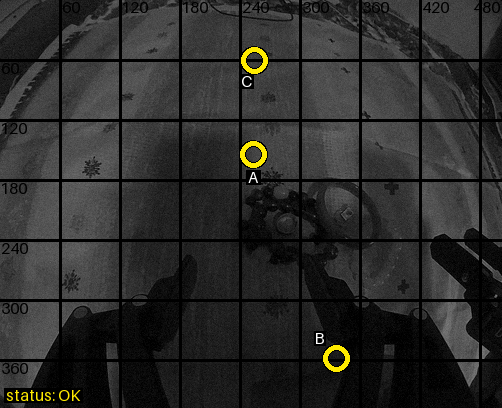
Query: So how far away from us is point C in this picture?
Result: 27.3cm
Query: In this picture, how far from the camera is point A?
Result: 21.0cm
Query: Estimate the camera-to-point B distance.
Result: 14.6cm
